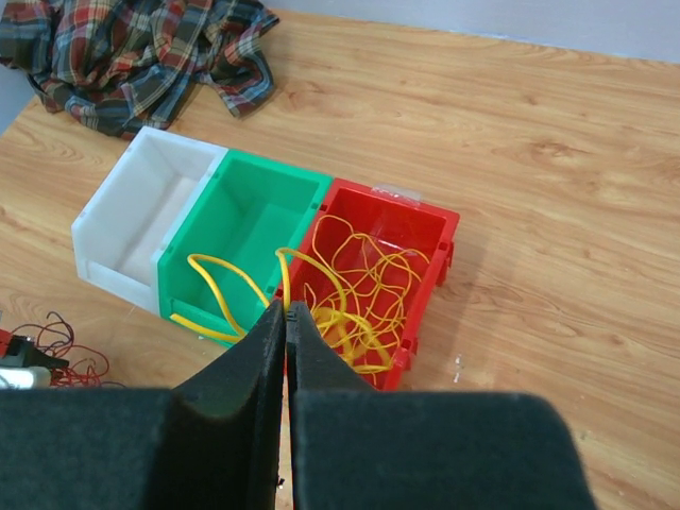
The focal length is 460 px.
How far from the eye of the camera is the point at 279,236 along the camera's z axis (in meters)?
0.502

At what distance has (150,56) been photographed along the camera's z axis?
609 mm

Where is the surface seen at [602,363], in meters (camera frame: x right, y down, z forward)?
(0.222, 0.092, 0.401)

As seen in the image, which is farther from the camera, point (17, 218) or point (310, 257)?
point (17, 218)

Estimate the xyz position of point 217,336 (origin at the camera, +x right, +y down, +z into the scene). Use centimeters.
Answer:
(-11.7, 7.7, 42.8)

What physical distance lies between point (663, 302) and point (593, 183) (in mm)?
131

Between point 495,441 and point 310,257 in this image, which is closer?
point 495,441

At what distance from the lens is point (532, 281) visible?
44.1 cm

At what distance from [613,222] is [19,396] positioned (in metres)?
0.511

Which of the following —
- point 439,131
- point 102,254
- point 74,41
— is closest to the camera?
point 102,254

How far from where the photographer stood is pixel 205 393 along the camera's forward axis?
7.3 centimetres

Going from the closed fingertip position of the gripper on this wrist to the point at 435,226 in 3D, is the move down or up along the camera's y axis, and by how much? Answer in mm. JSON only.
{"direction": "up", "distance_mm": 44}

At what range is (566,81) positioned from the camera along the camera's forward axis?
1.757 ft

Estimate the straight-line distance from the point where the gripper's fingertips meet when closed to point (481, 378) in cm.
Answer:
31.0

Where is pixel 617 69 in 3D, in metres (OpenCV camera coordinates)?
(0.311, -0.209, 0.531)

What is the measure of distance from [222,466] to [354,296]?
398 millimetres

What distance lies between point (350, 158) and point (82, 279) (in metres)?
0.331

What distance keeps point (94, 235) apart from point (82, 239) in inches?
0.54

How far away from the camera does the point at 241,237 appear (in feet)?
1.666

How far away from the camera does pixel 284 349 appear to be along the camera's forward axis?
0.105 meters

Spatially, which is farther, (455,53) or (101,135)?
(101,135)

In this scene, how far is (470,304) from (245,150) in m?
0.326

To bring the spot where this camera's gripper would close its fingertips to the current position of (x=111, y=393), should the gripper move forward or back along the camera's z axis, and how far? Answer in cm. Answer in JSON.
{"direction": "back", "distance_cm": 11.6}

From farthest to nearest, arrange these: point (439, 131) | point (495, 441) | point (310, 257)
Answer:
point (439, 131), point (310, 257), point (495, 441)

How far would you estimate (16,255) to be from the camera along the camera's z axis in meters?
0.552

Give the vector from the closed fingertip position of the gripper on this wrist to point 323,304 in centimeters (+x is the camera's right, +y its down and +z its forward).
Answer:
(0.0, 2.9, 29.4)

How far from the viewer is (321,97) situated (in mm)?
585
